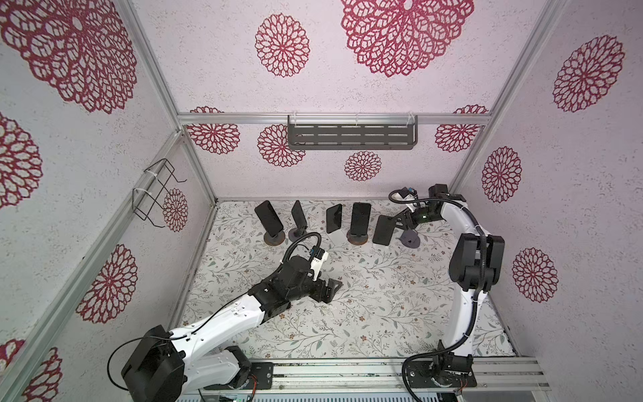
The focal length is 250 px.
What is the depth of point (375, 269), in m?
1.00
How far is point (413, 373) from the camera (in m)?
0.76
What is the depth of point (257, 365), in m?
0.77
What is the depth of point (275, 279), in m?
0.63
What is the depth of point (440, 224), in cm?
114.2
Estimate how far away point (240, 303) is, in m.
0.54
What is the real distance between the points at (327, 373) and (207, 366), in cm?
38.0
